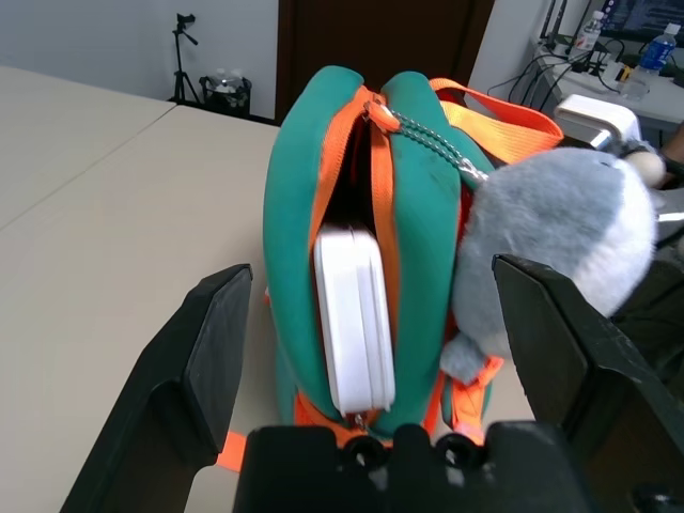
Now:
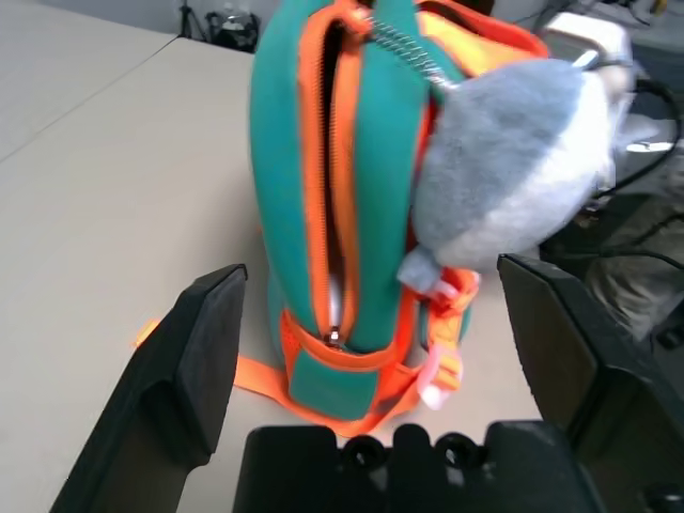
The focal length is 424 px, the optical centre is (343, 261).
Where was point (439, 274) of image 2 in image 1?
[483, 363]
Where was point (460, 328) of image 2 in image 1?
[482, 404]
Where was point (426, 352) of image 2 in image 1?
[456, 432]
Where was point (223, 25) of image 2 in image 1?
[216, 88]
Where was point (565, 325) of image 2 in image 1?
on the gripper
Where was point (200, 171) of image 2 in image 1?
[205, 239]
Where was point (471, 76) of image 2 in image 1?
[498, 163]
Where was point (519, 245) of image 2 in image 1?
hidden
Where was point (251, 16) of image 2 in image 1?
[243, 80]
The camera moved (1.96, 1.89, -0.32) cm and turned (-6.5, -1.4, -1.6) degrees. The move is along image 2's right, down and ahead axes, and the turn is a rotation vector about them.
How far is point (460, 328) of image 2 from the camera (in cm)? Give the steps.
In image 1: (482, 404)
Lens distortion: small
Corrected for the turn = (482, 404) rotated by (6.5, 1.4, 1.6) degrees = (486, 357)
Disparity in y = 357 − 328 = 29 px
Pixels from centre = 357 − 261 = 96 px
Depth = (focal length × move down − pixels from centre × move ahead) / disparity = (424 × 1.89 − 96 × (-0.32)) / 29 = (801.36 − (-30.72)) / 29 = 832.08 / 29 = 28.7 cm
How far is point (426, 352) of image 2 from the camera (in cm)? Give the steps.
In image 1: (456, 432)
Lens distortion: small
Corrected for the turn = (456, 432) rotated by (6.5, 1.4, 1.6) degrees = (459, 382)
Disparity in x = 459 − 426 = 33 px
Pixels from centre = 459 − 343 = 116 px
Depth = (focal length × move right − pixels from centre × move ahead) / disparity = (424 × 1.96 − 116 × (-0.32)) / 33 = (831.04 − (-37.12)) / 33 = 868.16 / 33 = 26.3 cm
